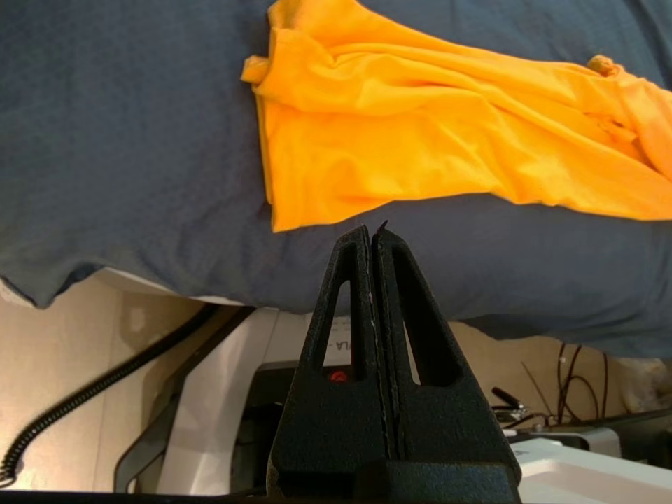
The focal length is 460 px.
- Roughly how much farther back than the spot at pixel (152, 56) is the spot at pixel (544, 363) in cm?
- 91.1 centimetres
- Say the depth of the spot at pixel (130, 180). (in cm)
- 29.4 centimetres
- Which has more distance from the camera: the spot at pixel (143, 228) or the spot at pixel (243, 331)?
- the spot at pixel (243, 331)
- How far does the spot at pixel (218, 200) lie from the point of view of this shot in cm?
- 32.1 centimetres
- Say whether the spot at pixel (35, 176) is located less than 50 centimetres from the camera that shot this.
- yes
